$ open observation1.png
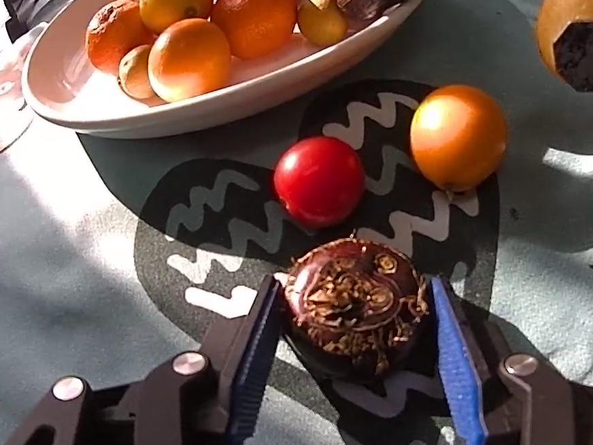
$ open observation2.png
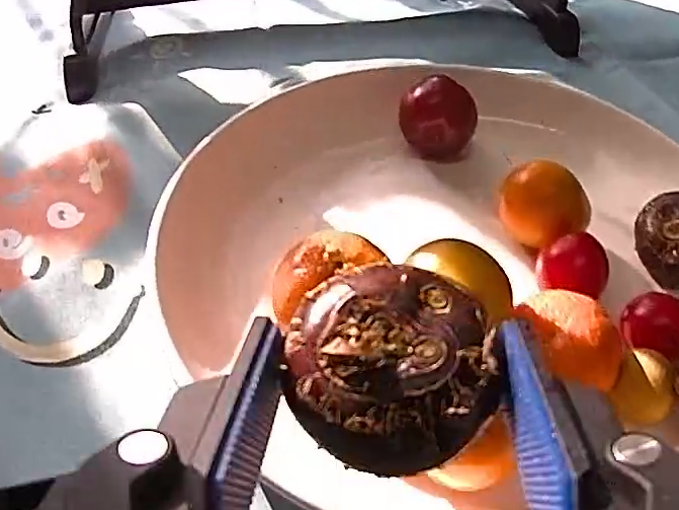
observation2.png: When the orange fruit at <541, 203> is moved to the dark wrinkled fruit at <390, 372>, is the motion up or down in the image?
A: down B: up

A

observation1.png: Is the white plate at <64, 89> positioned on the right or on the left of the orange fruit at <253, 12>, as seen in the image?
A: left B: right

A

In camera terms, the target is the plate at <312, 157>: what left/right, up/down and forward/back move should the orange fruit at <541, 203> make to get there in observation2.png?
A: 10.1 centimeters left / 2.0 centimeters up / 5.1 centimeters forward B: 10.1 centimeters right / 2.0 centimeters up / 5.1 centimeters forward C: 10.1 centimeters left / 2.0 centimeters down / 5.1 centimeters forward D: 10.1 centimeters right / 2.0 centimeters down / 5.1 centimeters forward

A

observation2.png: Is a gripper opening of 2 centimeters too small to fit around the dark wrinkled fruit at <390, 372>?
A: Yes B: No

A

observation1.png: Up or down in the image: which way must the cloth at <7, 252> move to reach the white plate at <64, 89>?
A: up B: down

A

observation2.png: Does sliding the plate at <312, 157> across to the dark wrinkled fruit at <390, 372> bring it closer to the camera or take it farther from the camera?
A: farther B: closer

B

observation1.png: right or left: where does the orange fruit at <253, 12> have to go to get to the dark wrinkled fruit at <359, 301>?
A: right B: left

A

